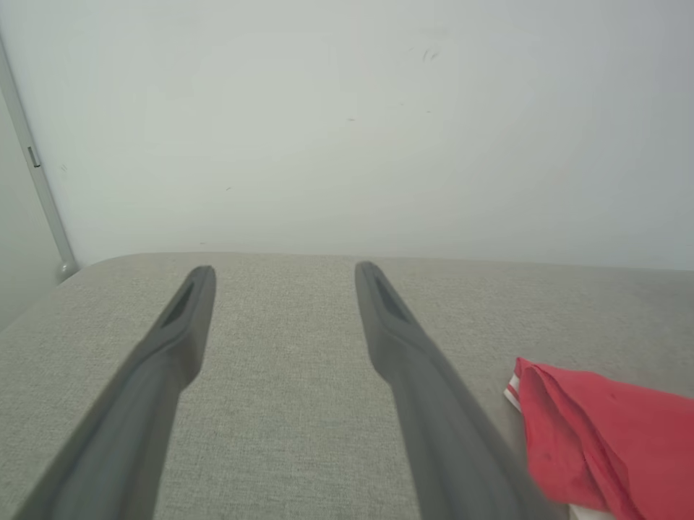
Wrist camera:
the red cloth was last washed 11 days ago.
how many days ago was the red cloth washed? it was washed 11 days ago.
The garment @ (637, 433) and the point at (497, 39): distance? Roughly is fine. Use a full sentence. The point at (497, 39) lies at a distance from the garment @ (637, 433) of about 51 cm.
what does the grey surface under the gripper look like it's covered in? woven fabric
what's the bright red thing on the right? a folded piece of cloth
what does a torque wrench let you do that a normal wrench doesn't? it lets you tighten a bolt to a specific torque so you don't over- or under-tighten it.
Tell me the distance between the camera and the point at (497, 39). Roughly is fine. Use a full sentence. The range from the camera to the point at (497, 39) is 51 cm.
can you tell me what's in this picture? two grey gripper fingers reach out over a grey fabric-like surface, with some red cloth at the lower right and a pale wall behind.
